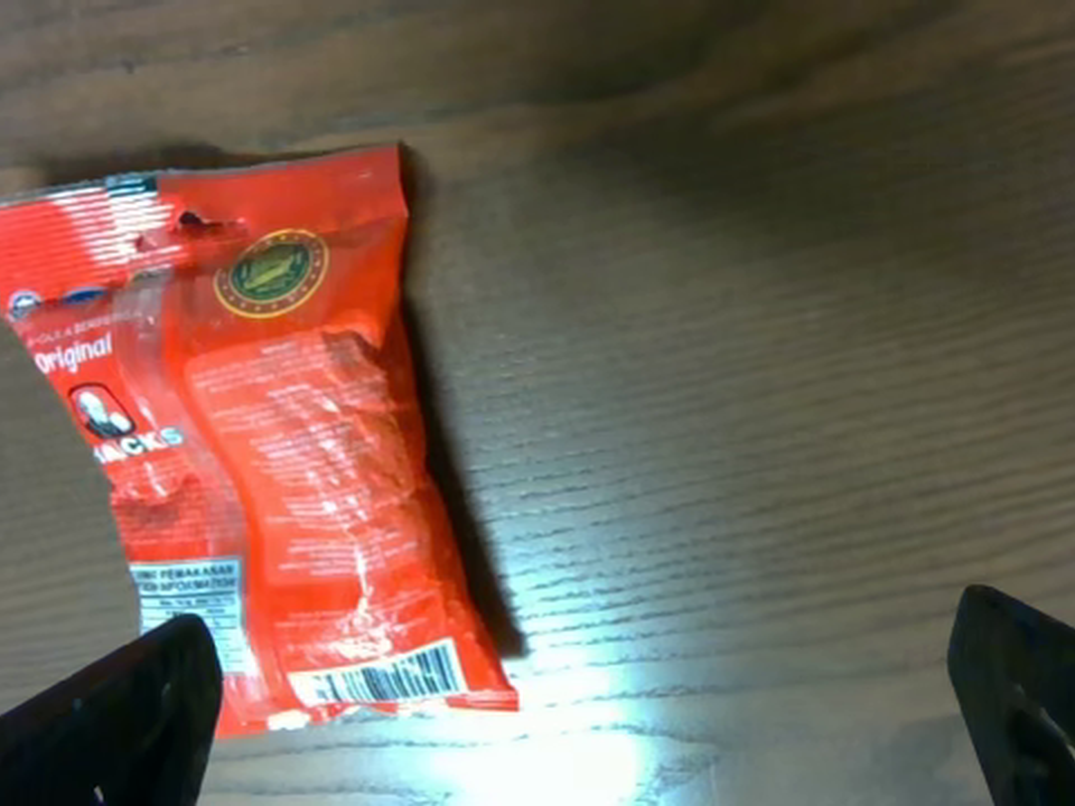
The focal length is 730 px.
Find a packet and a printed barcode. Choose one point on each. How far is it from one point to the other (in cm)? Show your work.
Packet: at (198, 287), depth ~ 18.2 cm
Printed barcode: at (417, 675), depth ~ 19.2 cm
Gap across the image ~ 11.4 cm
Depth gap = 19.2 - 18.2 = 1.0 cm
Total distance = sqrt(gap across the image**2 + depth gap**2) = sqrt(11.4**2 + 1.0**2) = 11.4 cm
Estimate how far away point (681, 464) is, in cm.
20.9
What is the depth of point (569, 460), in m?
0.210
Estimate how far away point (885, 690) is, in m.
0.214
